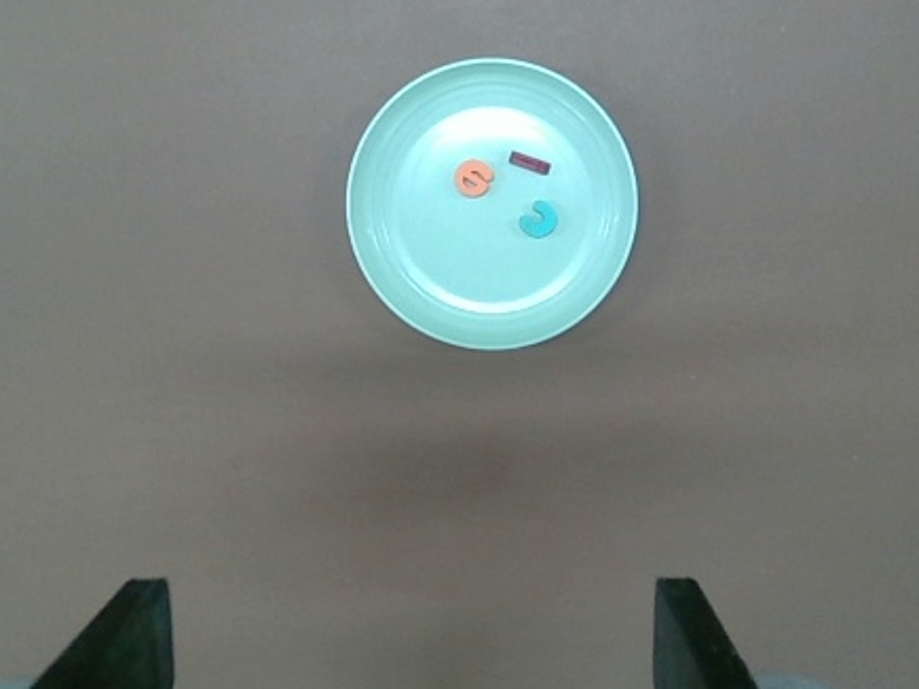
- camera-to-green plate near <491, 265> distance (cm): 57.9
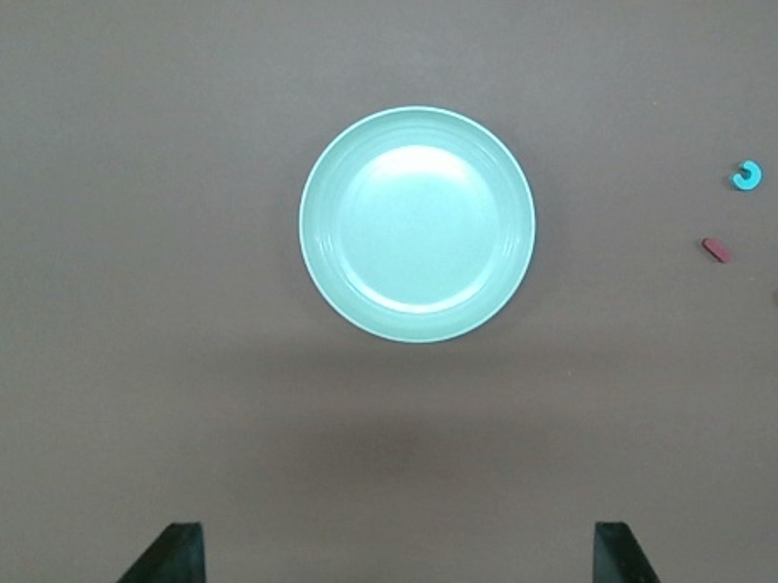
- camera-to-green plate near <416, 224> distance (cm): 57.2
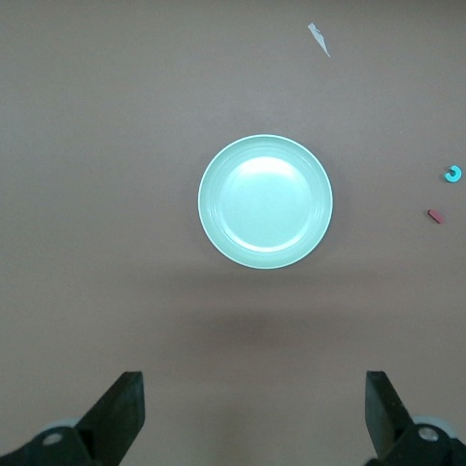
- camera-to-green plate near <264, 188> distance (cm): 56.9
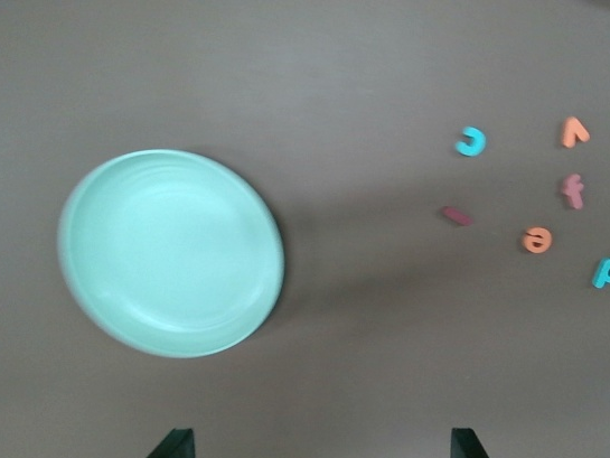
- camera-to-green plate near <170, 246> distance (cm): 41.3
